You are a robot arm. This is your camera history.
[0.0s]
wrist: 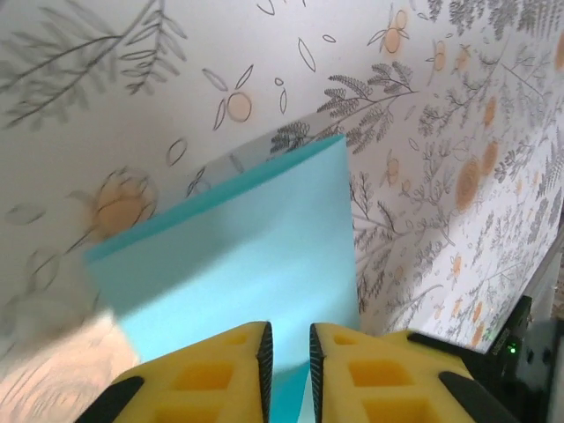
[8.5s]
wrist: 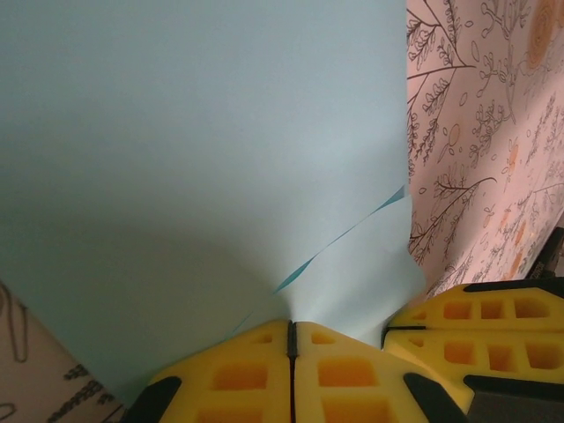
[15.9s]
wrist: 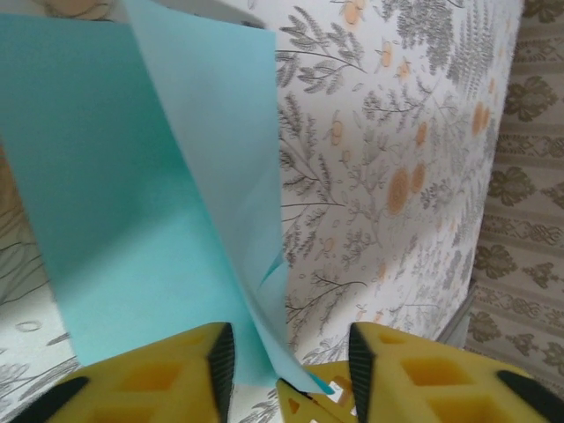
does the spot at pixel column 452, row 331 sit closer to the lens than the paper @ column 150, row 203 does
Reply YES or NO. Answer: NO
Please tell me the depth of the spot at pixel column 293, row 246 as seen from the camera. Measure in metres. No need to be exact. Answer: Approx. 0.18 m
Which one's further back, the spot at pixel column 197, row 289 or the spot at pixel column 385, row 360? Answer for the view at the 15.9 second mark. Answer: The spot at pixel column 197, row 289
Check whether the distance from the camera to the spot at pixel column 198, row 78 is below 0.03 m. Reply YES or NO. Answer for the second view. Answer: NO
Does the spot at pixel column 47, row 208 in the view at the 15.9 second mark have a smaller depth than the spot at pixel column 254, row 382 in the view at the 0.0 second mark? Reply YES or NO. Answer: NO
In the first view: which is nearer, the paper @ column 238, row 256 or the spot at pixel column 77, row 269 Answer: The spot at pixel column 77, row 269
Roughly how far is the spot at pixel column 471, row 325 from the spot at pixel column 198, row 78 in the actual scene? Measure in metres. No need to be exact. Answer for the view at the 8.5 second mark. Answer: Approx. 0.12 m
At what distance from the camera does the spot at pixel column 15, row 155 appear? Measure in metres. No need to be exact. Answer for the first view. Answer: Approx. 0.08 m
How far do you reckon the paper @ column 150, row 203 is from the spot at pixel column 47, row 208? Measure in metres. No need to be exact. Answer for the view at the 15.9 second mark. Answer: Approx. 0.03 m
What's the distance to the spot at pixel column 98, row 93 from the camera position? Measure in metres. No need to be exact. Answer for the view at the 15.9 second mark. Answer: Approx. 0.10 m
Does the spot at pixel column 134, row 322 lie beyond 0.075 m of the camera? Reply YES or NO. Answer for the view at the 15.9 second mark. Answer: YES
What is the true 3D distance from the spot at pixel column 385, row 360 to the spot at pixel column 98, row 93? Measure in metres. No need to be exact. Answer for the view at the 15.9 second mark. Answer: Approx. 0.10 m
